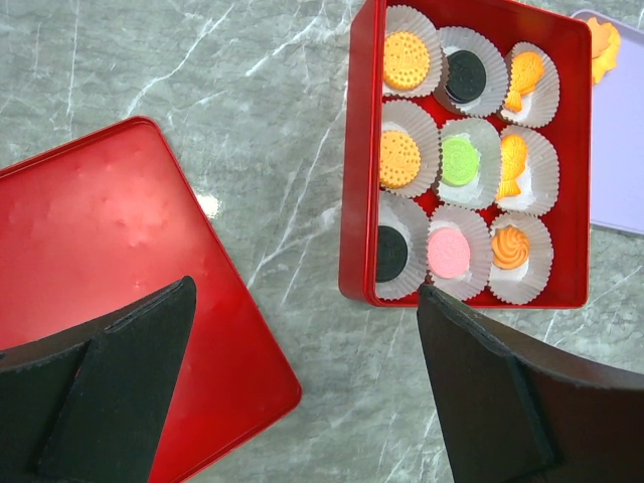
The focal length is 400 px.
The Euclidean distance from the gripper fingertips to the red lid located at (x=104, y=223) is 19.9 cm.
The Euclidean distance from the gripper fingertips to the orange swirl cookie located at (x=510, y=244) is 28.1 cm.
